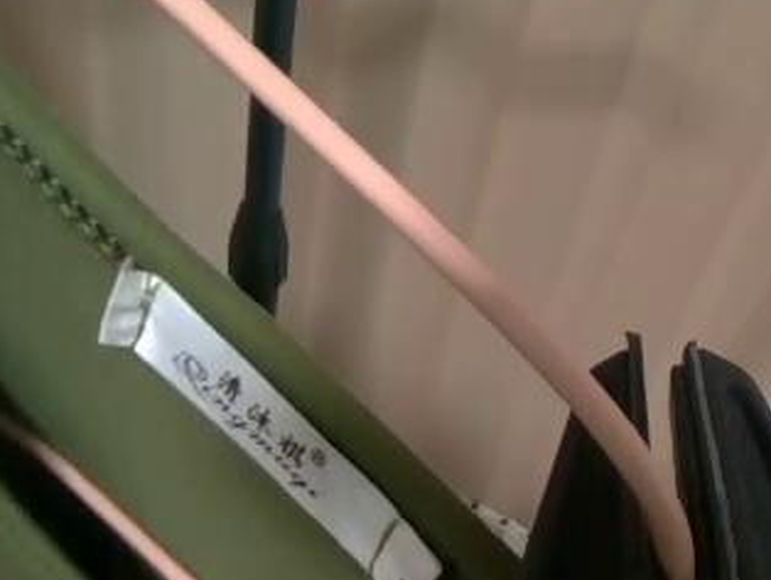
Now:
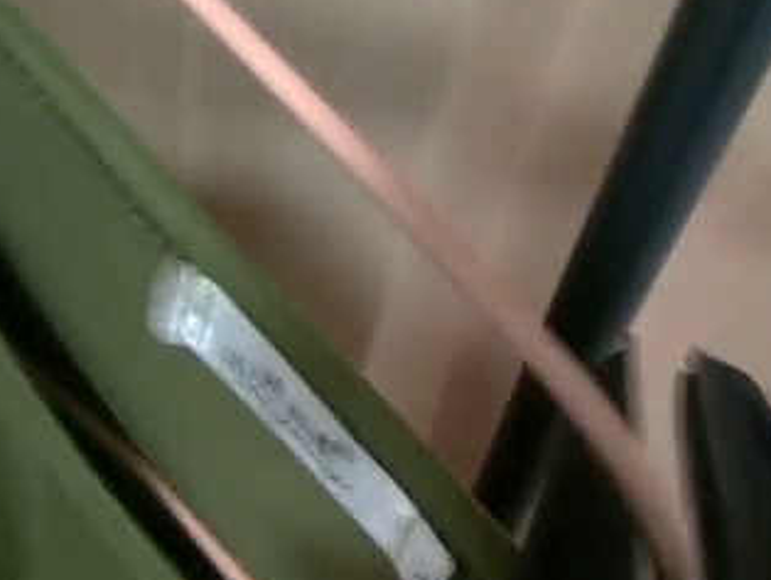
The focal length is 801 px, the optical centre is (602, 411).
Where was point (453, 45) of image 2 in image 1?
out of view
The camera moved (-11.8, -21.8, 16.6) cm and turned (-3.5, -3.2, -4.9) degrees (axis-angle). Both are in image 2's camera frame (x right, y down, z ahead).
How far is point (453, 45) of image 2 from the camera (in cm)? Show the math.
Match in image 1: out of view, so can't triangulate
Depth ≈ 44.8 cm
